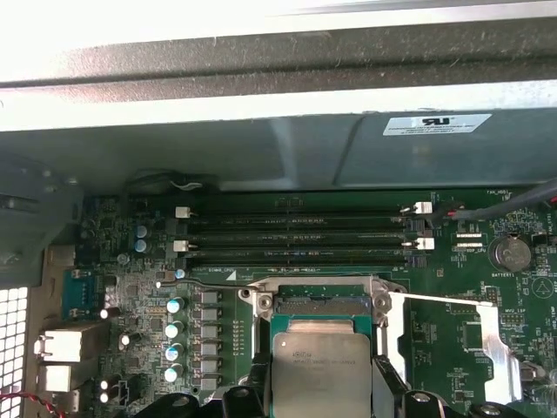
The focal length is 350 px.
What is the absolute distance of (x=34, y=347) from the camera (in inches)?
7.59

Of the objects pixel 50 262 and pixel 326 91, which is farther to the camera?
pixel 50 262

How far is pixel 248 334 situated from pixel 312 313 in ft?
0.209

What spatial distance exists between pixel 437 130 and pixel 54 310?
8.97 inches

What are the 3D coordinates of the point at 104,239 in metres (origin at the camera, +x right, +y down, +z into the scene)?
(-0.115, 0.018, 0.228)

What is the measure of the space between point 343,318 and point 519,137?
0.337ft

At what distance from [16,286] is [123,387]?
84 millimetres

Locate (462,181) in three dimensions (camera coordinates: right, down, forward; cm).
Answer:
(10.9, -1.8, 20.4)

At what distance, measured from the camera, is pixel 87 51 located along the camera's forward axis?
77 millimetres

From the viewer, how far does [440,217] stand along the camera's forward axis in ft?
0.625

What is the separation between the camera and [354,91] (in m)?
0.072

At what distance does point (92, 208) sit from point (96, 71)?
0.178 m

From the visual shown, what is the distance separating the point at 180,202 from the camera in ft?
0.740

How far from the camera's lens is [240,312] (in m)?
0.216

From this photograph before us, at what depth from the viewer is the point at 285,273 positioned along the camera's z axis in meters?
0.215

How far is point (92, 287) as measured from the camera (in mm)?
224

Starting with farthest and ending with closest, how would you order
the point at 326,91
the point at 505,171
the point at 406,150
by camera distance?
the point at 505,171
the point at 406,150
the point at 326,91

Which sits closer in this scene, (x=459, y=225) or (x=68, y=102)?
(x=68, y=102)

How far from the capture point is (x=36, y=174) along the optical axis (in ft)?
0.522

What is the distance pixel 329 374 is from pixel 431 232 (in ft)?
0.363

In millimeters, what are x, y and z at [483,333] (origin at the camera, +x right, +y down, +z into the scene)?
(94, 56, 157)

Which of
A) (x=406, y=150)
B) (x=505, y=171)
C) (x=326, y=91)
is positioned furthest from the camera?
(x=505, y=171)

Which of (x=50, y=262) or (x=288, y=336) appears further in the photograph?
(x=50, y=262)
